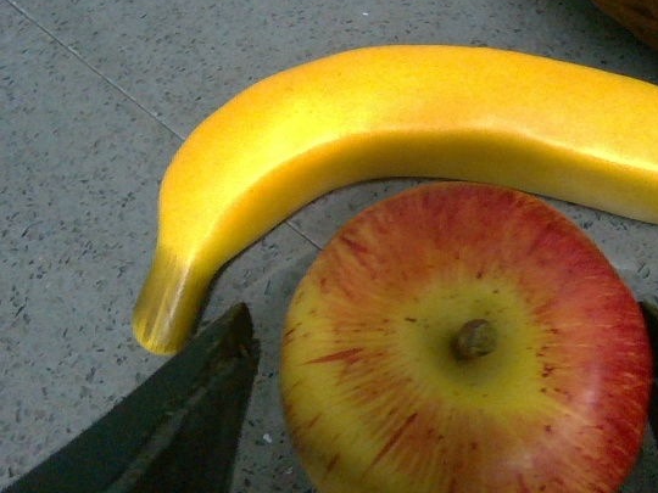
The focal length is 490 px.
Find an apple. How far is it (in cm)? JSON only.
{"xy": [467, 347], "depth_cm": 7.8}
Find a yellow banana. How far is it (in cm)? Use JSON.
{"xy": [604, 140], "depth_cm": 13.2}
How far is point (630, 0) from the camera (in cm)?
17.0
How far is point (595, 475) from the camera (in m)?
0.072
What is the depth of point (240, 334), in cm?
9.0
